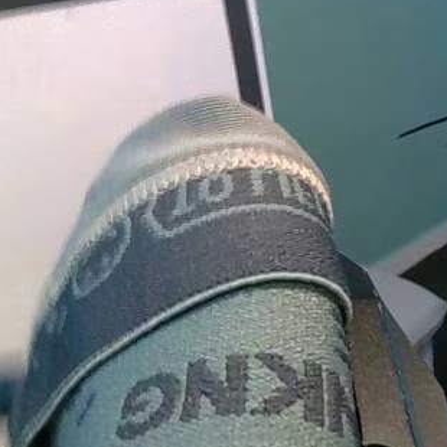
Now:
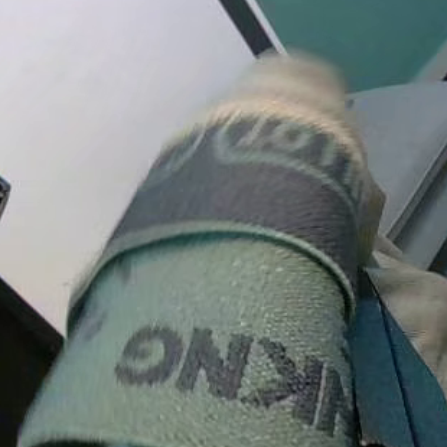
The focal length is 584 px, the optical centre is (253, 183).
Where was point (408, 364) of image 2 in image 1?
on the gripper
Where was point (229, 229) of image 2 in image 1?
moved
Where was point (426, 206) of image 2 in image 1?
hidden
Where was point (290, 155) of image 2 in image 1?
moved
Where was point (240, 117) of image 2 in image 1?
moved
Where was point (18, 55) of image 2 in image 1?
[42, 106]
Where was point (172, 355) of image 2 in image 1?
on the gripper
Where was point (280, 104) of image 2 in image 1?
moved
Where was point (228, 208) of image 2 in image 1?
moved
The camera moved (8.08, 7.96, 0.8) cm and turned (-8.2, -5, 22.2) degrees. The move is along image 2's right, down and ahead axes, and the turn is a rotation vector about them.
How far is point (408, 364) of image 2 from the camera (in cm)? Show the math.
Match in image 1: it moves with the camera, so can't triangulate
Depth ≈ 7.7 cm
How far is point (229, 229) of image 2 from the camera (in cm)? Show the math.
Match in image 1: it moved, so can't triangulate
Depth ≈ 7.2 cm
